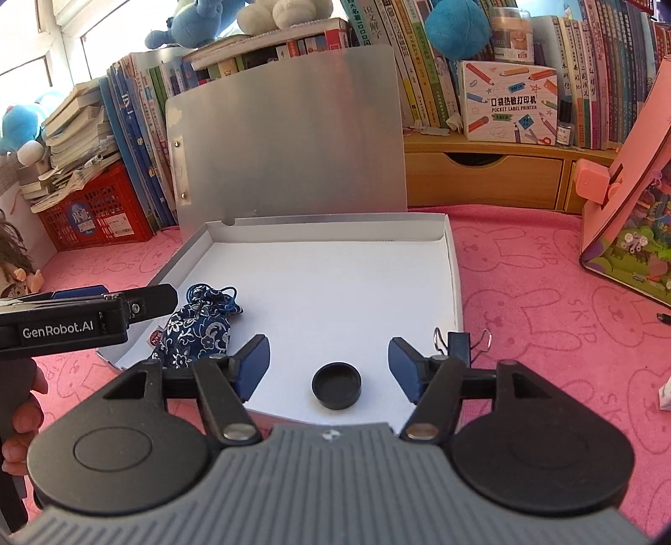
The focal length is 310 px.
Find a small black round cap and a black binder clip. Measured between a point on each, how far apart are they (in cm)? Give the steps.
Small black round cap: pixel (336, 385), depth: about 20.3 cm
Black binder clip: pixel (461, 342), depth: about 18.2 cm
Gap across the image: about 8.6 cm
Depth gap = 20.3 - 18.2 = 2.1 cm
Total distance = sqrt(gap across the image^2 + depth gap^2) = sqrt(8.6^2 + 2.1^2) = 8.9 cm
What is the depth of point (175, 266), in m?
0.330
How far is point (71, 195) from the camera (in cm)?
43.3
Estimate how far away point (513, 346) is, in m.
0.210
